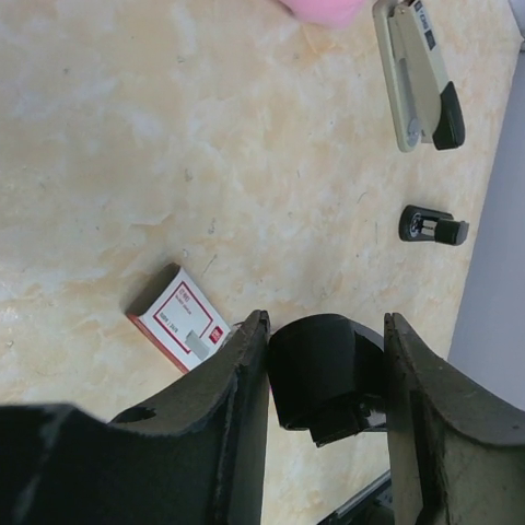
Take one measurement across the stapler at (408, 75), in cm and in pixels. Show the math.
Physical size ≈ 5.3 cm
Edge pixels: (386, 80), (444, 68)
Size in the image = √((444 - 386)² + (80 - 68)²) = 59 px
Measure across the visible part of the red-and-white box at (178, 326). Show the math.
Physical size ≈ 4.0 cm
Edge pixels: (157, 346), (207, 300)
Size in the image = √((207 - 157)² + (346 - 300)²) = 68 px
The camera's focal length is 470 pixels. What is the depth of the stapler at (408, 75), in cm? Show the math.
Depth = focal length × physical size / size in the image = 470 × 5.3 / 59 = 42.2 cm
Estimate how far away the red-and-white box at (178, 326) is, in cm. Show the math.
Depth = focal length × physical size / size in the image = 470 × 4.0 / 68 = 27.6 cm
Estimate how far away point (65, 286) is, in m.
0.228
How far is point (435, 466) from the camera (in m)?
0.072
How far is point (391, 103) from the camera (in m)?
0.454
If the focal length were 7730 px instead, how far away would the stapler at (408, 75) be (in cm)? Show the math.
Depth = focal length × physical size / size in the image = 7730 × 5.3 / 59 = 694.4 cm
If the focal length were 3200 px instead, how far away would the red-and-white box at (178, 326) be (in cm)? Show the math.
Depth = focal length × physical size / size in the image = 3200 × 4.0 / 68 = 188.2 cm
